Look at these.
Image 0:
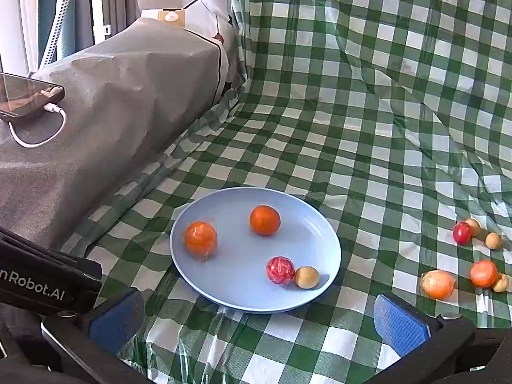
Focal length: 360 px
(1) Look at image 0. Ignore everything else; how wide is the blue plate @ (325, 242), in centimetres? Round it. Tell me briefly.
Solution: The blue plate @ (325, 242): about 20 cm.
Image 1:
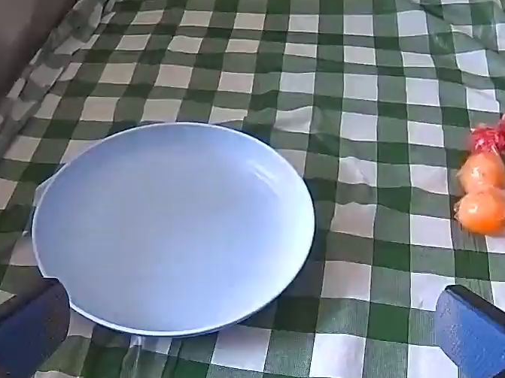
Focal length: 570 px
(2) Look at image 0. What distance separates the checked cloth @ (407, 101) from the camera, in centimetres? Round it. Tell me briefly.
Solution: Approximately 63 cm.
